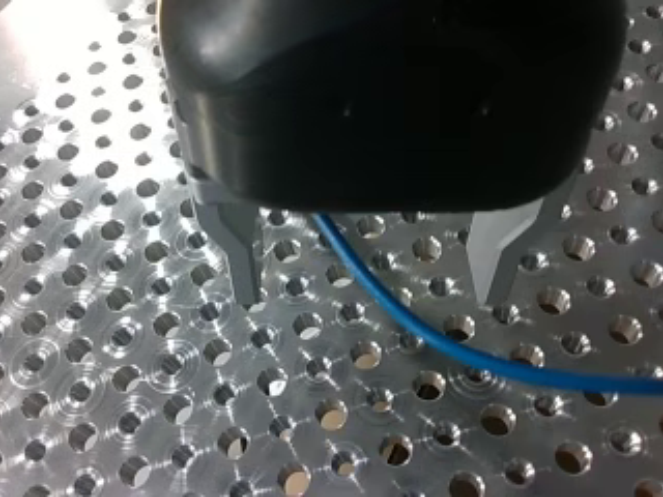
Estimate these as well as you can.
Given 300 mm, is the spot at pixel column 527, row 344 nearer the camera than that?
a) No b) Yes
b
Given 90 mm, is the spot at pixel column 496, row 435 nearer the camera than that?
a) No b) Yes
a
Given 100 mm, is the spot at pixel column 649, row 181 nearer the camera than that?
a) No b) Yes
a
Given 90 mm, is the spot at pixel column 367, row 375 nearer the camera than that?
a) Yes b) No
b
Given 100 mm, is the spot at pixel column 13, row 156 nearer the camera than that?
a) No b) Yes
a
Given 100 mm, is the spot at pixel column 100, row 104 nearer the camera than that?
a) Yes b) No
b
